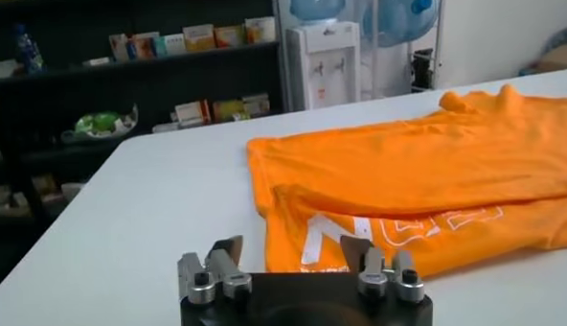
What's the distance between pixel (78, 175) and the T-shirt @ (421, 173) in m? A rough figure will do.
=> 2.1 m
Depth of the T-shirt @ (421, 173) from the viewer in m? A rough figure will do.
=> 0.4 m
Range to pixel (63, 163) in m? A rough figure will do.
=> 1.9 m
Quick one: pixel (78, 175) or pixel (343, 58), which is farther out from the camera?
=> pixel (78, 175)
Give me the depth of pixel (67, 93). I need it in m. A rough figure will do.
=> 1.7 m
